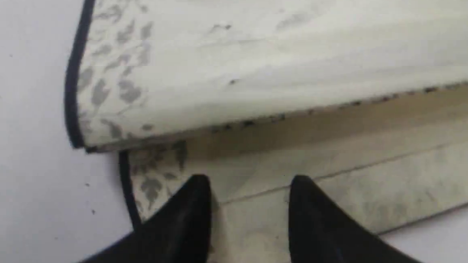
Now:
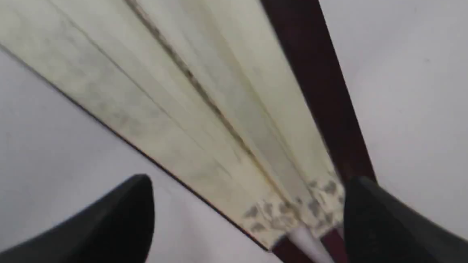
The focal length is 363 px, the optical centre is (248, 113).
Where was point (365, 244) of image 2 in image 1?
on the gripper
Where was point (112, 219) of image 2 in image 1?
on the gripper
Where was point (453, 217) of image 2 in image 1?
out of view
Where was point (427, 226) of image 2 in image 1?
on the gripper
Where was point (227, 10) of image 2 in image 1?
out of view
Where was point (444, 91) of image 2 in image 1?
out of view
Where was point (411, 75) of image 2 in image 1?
out of view
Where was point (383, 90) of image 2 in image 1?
out of view
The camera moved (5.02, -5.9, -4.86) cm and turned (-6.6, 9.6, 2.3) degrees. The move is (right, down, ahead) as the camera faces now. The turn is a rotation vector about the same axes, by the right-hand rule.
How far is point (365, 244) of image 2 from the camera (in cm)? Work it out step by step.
Same point in image 1: it moves with the camera, so can't triangulate
Estimated depth: about 10.1 cm
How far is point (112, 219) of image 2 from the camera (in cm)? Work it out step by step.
Same point in image 1: it moves with the camera, so can't triangulate
Estimated depth: about 8.6 cm
